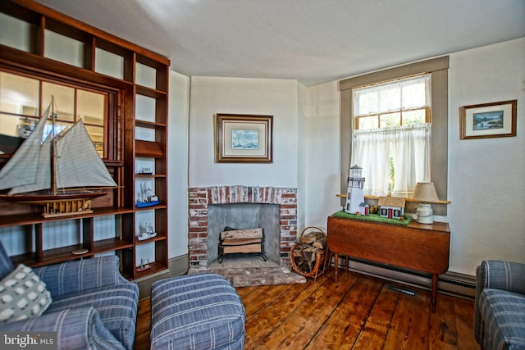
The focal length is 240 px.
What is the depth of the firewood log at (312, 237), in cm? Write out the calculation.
Edge pixels: (299, 241), (324, 234)
True size ≈ 30.4 cm
Apparent size = √((324 − 299)² + (241 − 234)²) = 26 px
Distance from the camera = focal length × true size ÷ apparent size = 240 × 30.4 ÷ 26 = 280.6 cm
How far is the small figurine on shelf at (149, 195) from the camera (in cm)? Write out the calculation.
Edge pixels: (144, 183), (144, 207)
True size ≈ 24.7 cm
Apparent size = 207 − 183 = 24 px
Distance from the camera = focal length × true size ÷ apparent size = 240 × 24.7 ÷ 24 = 247.0 cm
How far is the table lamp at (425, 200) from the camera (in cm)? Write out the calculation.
Edge pixels: (423, 182), (430, 224)
True size ≈ 40.0 cm
Apparent size = √((430 − 423)² + (224 − 182)²) = 43 px
Distance from the camera = focal length × true size ÷ apparent size = 240 × 40.0 ÷ 43 = 223.3 cm
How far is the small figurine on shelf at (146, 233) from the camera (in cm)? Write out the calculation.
Edge pixels: (137, 238), (156, 232)
True size ≈ 20.5 cm
Apparent size = √((156 − 137)² + (238 − 232)²) = 20 px
Distance from the camera = focal length × true size ÷ apparent size = 240 × 20.5 ÷ 20 = 246.0 cm
